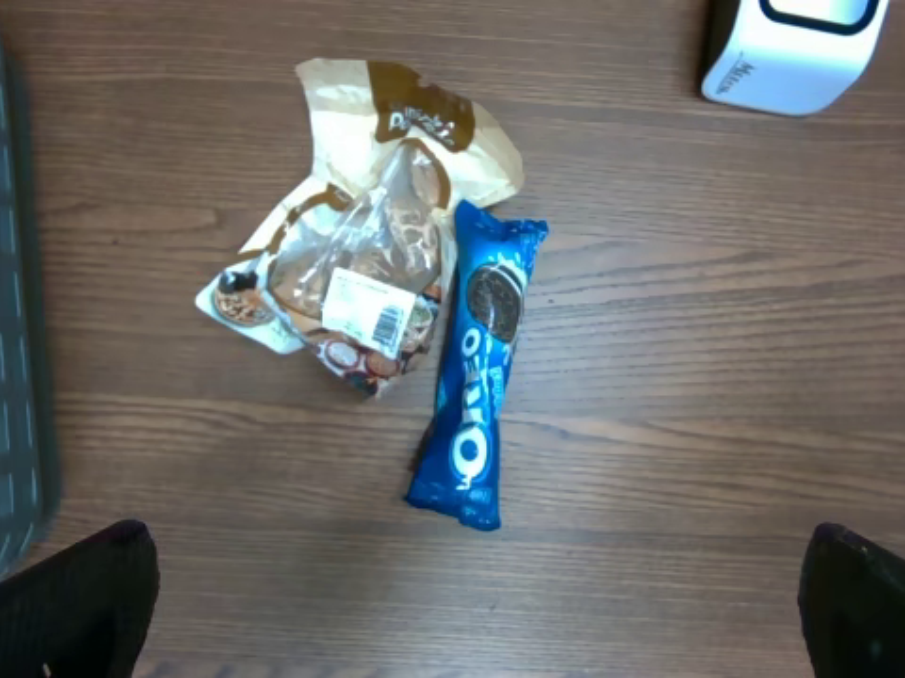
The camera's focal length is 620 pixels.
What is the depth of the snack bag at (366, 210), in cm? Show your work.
Real size ≈ 17.6 cm
Endpoints: (297, 349), (429, 84)
Apparent size = √((429 − 297)² + (349 − 84)²) = 296 px
Distance = focal length × real size ÷ apparent size = 620 × 17.6 ÷ 296 = 36.9 cm
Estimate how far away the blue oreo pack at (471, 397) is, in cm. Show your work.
Real size ≈ 18.0 cm
Endpoints: (452, 515), (502, 221)
Apparent size = √((502 − 452)² + (515 − 221)²) = 298 px
Distance = focal length × real size ÷ apparent size = 620 × 18.0 ÷ 298 = 37.4 cm
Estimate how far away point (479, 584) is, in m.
0.394
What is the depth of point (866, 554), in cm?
7.8
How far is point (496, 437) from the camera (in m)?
0.363
